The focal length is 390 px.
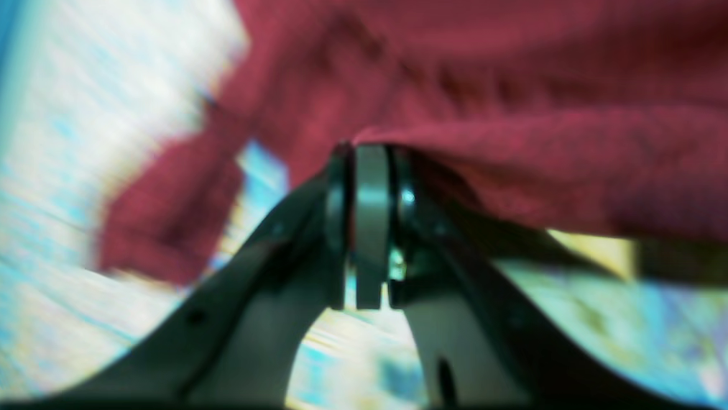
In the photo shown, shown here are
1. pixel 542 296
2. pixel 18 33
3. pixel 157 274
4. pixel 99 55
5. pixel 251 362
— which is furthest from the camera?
pixel 18 33

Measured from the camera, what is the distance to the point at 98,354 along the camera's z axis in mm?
330

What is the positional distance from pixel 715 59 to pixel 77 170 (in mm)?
487

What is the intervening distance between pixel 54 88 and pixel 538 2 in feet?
1.814

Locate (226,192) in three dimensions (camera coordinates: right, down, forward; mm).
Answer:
(-84, -8, 240)

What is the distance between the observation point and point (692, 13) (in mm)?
105

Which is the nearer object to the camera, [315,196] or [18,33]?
[315,196]

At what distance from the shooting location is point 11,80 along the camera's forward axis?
0.598 metres

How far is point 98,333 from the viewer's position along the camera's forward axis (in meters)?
0.334

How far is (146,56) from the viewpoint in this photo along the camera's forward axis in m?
0.323

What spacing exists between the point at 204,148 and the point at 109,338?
0.630 ft

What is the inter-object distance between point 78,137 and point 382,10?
386 millimetres

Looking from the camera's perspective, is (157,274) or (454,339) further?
(157,274)

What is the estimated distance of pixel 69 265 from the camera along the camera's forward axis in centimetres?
38.6

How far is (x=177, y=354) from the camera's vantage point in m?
0.056

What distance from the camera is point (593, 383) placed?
0.052 meters

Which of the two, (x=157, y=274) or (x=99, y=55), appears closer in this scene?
(x=157, y=274)

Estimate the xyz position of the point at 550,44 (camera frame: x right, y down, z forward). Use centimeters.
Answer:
(6.1, -5.3, 12.5)

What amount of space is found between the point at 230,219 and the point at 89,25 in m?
0.342

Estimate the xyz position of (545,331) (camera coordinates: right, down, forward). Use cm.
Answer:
(2.8, 1.9, 6.0)

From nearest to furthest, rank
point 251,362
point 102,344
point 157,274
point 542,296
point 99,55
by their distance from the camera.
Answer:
point 251,362, point 542,296, point 157,274, point 102,344, point 99,55

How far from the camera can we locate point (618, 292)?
0.385 feet

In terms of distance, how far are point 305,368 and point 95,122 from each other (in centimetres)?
33.9
